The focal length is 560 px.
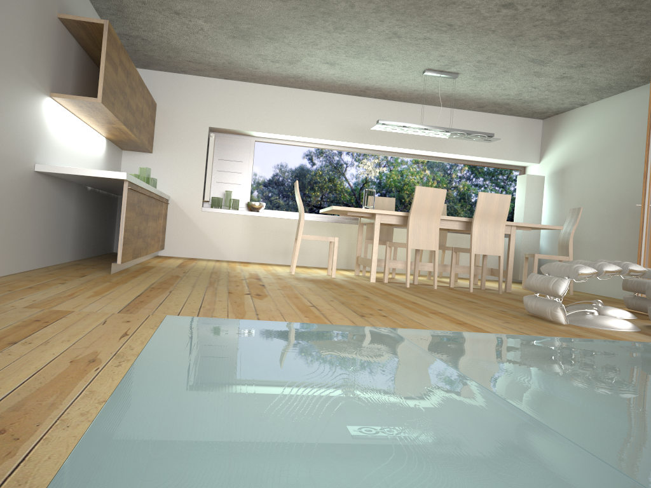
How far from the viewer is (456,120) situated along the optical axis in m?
8.22

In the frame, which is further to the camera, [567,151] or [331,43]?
[567,151]

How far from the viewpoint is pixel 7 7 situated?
3459 mm

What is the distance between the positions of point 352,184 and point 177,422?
7.26 meters

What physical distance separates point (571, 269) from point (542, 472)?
277 centimetres

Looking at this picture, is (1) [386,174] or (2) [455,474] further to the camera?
(1) [386,174]

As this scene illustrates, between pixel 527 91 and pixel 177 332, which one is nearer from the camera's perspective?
pixel 177 332

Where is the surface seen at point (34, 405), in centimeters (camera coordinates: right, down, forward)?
(-67, 41, 130)

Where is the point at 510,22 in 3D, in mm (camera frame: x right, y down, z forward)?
(1629, -1799, 4953)

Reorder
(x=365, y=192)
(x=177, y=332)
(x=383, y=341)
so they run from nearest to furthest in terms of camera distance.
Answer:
(x=177, y=332), (x=383, y=341), (x=365, y=192)

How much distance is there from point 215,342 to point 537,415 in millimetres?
1180

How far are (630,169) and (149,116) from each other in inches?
227

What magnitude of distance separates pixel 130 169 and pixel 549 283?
5.64m

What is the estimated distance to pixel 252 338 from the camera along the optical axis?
2311 mm

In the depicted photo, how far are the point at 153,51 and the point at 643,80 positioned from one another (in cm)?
557

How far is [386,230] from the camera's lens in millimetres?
7294

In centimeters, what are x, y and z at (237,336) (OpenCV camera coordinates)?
(-36, 45, 232)

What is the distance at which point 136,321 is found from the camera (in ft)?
8.16

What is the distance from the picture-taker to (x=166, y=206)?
24.2 feet

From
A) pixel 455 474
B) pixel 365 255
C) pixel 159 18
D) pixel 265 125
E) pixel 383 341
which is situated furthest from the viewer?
pixel 265 125

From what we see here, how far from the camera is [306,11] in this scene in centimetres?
509

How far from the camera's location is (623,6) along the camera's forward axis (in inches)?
176

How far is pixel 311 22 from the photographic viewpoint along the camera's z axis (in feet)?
17.5
